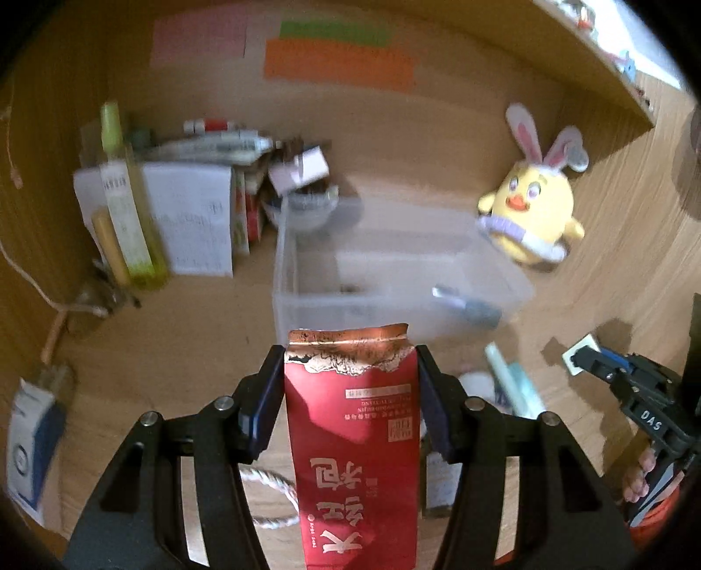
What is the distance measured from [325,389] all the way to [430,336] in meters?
0.186

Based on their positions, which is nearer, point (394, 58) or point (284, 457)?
point (284, 457)

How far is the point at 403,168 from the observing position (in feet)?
1.326

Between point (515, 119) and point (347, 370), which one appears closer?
point (347, 370)

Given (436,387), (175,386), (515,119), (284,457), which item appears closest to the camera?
(436,387)

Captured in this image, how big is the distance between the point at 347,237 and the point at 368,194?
0.414 feet

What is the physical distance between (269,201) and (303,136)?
11.4 cm

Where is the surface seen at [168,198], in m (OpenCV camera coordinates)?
(-0.189, -0.089, 0.222)

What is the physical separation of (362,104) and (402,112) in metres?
0.062

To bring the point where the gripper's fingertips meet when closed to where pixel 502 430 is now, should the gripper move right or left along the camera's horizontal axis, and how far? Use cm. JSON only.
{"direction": "right", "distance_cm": 4.4}

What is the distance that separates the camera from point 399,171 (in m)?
0.408

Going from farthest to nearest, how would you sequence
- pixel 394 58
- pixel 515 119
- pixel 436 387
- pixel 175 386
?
pixel 515 119
pixel 394 58
pixel 175 386
pixel 436 387

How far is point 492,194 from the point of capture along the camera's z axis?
0.446 metres

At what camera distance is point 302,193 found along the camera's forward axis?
1.097 ft

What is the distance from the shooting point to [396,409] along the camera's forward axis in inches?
3.79

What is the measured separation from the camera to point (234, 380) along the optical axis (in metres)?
0.208

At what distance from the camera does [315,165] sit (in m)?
0.313

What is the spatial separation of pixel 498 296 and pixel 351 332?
0.581ft

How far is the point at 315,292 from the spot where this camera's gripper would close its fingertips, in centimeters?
17.4

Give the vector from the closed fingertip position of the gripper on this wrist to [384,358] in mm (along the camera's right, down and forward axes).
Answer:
(14, -5, -26)

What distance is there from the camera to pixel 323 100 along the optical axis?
1.022 feet

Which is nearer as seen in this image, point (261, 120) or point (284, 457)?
point (284, 457)

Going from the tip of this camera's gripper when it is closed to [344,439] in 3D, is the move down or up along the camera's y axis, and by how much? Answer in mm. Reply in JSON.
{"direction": "down", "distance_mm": 26}

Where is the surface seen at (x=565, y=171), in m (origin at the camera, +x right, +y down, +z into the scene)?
(0.391, -0.204, 0.339)

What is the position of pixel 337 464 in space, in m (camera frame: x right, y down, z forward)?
(-0.005, 0.072, 0.090)

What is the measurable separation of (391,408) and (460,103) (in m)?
0.438

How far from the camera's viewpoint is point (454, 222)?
34.9 cm
